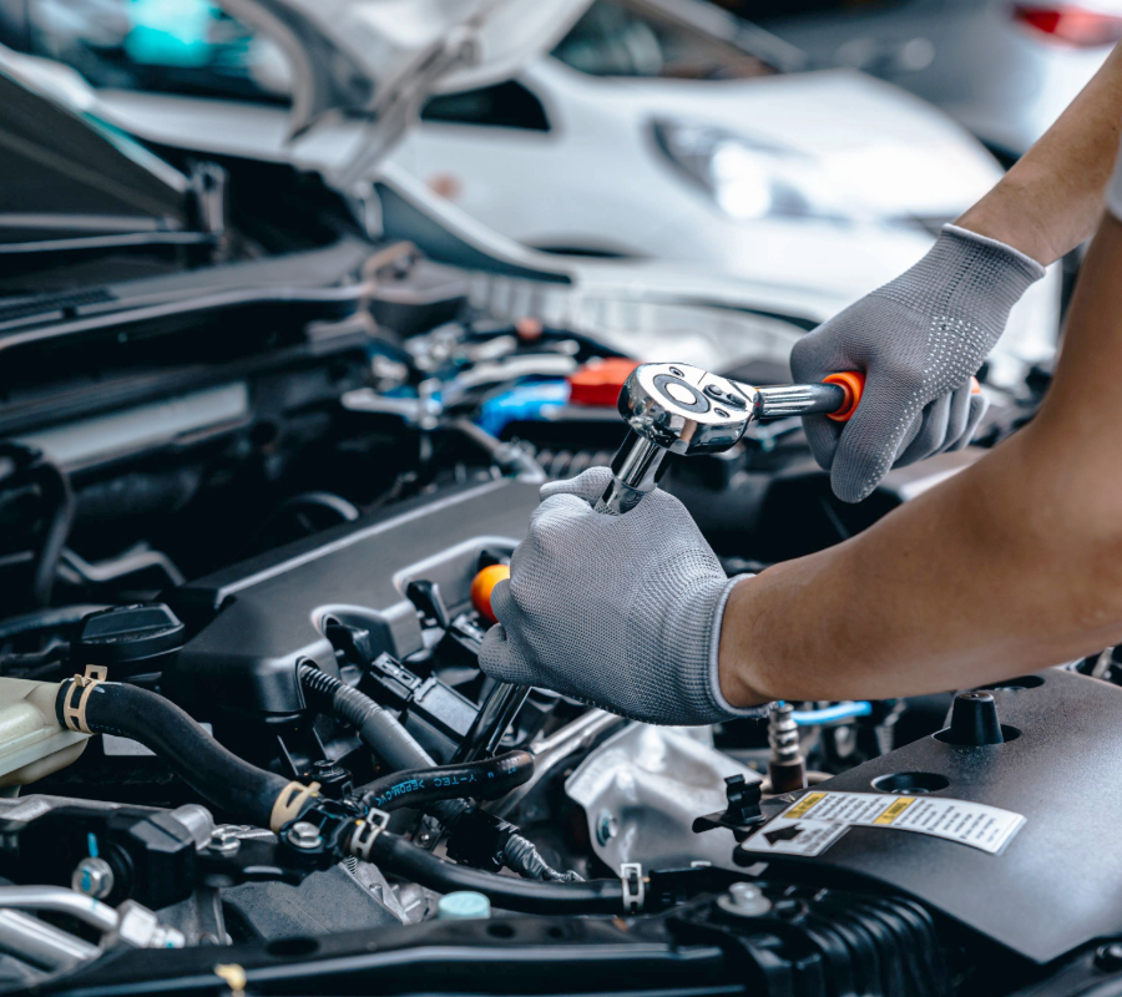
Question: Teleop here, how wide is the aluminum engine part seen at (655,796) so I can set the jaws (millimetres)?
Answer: 129 millimetres

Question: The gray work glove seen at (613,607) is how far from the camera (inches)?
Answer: 36 inches

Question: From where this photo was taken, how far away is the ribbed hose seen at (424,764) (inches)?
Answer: 40 inches

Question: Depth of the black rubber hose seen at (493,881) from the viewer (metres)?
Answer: 0.92 metres

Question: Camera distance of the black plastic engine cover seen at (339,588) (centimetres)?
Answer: 111 centimetres

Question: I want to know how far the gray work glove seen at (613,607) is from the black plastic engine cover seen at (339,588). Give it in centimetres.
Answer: 25 centimetres

